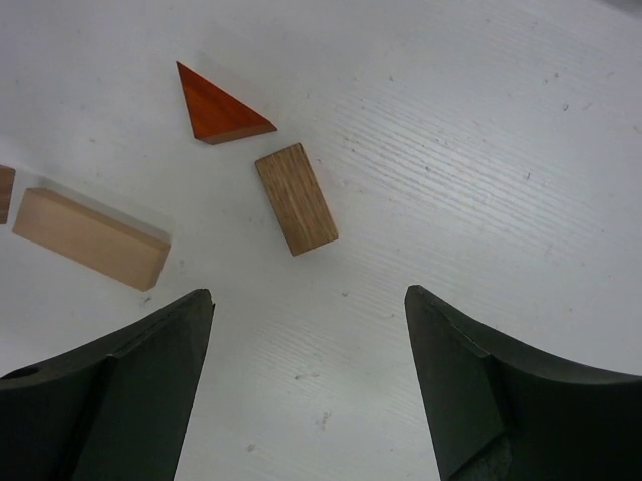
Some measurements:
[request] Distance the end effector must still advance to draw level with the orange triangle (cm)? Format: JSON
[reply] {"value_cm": 10.3}
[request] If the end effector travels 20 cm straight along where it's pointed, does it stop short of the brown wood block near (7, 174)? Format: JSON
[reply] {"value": false}
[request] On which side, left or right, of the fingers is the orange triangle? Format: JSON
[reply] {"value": "left"}
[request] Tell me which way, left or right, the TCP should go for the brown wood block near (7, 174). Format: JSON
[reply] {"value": "left"}
